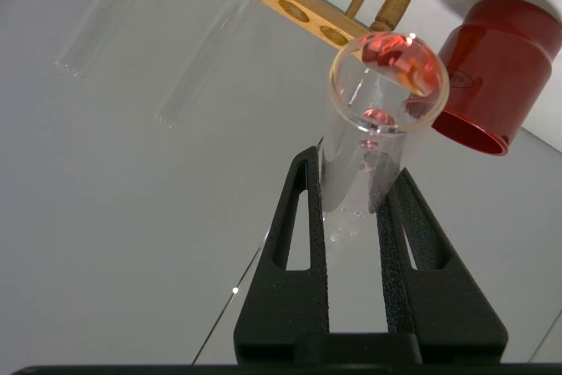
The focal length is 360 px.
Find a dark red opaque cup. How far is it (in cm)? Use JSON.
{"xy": [498, 51], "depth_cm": 23.7}
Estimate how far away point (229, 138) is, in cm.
44.3
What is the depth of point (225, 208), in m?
0.453
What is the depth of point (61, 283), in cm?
42.8
